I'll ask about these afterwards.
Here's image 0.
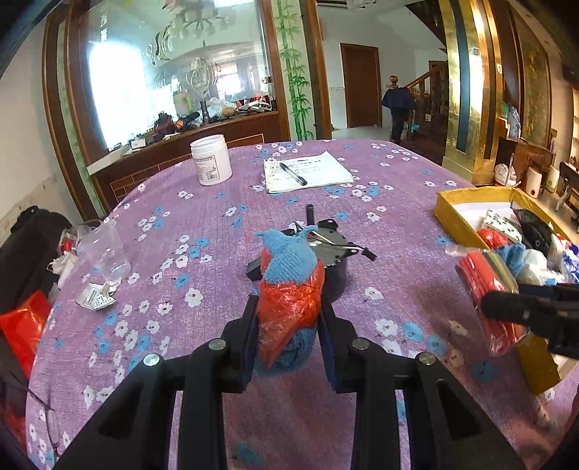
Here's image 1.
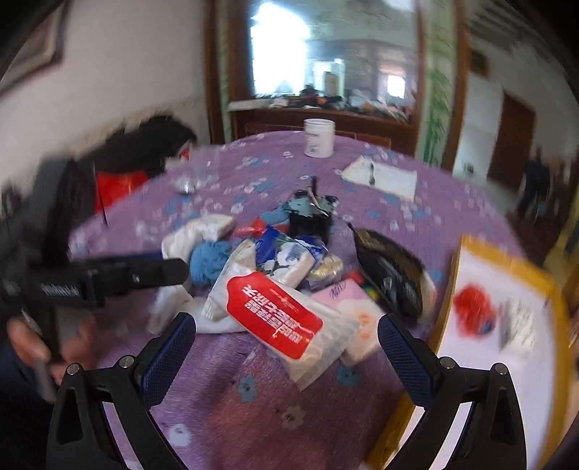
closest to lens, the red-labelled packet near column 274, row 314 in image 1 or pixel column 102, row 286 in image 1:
pixel column 102, row 286 in image 1
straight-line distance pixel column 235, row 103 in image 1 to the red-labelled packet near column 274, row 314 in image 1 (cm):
156
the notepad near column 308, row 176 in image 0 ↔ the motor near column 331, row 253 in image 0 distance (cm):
30
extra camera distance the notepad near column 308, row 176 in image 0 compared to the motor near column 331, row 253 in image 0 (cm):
26
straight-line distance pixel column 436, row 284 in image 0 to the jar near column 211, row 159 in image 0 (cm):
48
